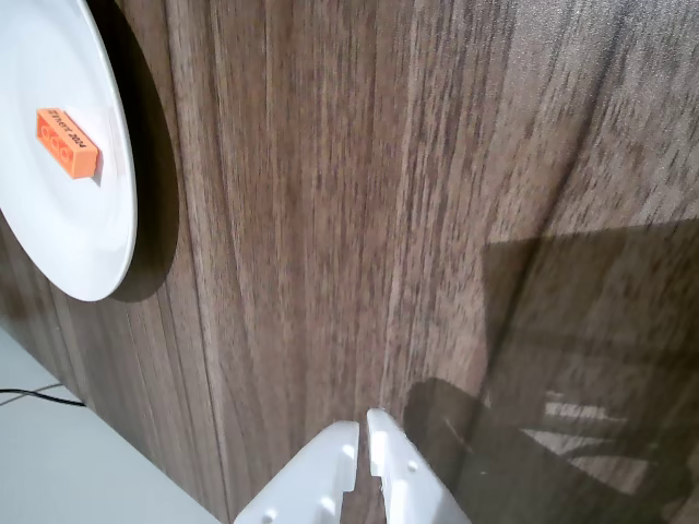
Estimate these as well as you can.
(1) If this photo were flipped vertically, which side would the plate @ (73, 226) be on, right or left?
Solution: left
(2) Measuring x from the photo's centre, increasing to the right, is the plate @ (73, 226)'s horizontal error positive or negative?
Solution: negative
